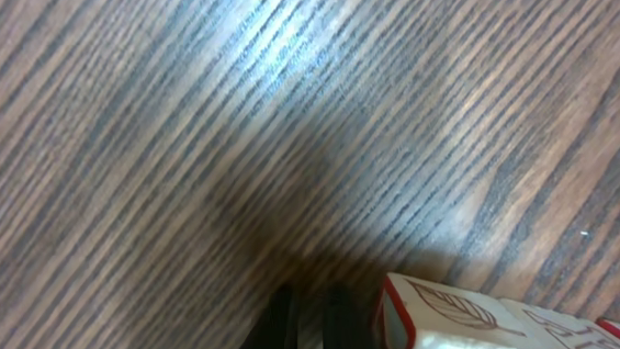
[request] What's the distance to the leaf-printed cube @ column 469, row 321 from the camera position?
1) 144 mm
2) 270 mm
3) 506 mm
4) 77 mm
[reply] 4)
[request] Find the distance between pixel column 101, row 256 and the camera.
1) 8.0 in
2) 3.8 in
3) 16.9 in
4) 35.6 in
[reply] 2)
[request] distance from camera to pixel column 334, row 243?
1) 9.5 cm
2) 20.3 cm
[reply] 1)
